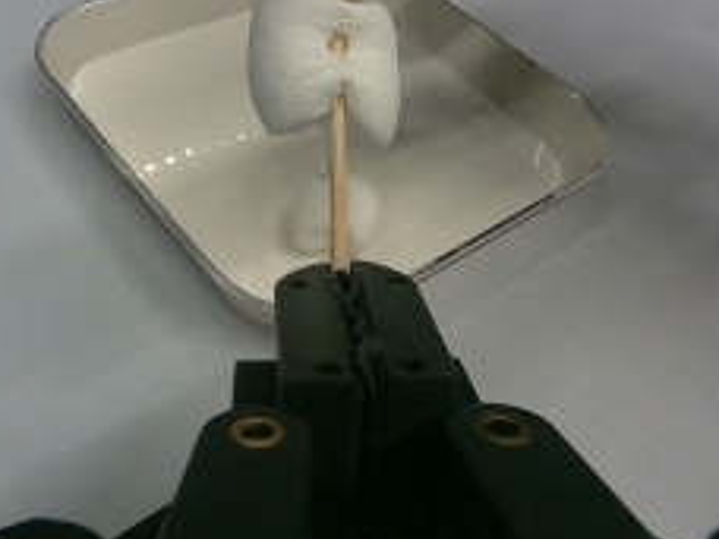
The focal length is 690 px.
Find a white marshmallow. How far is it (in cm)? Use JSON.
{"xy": [301, 74], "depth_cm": 13.4}
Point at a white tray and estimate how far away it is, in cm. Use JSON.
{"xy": [499, 146], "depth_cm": 24.1}
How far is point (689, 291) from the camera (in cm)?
21.3
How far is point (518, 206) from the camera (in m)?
0.225
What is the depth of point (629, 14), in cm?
31.0
